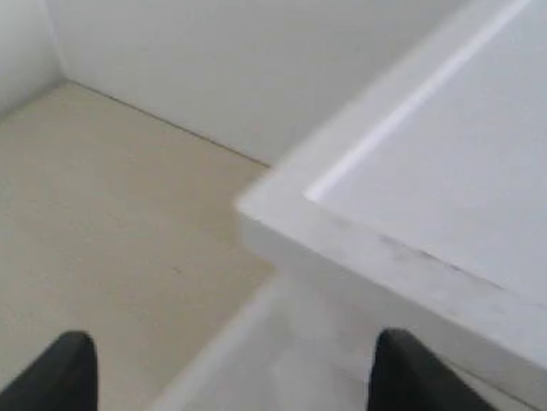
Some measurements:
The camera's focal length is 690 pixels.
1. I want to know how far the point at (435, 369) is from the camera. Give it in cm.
10.2
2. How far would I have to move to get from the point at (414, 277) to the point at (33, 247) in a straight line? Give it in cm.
49.4
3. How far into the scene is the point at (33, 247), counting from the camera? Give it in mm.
634
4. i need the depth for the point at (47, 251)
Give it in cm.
62.7
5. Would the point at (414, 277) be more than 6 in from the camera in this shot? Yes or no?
yes
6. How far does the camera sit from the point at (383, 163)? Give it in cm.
26.4
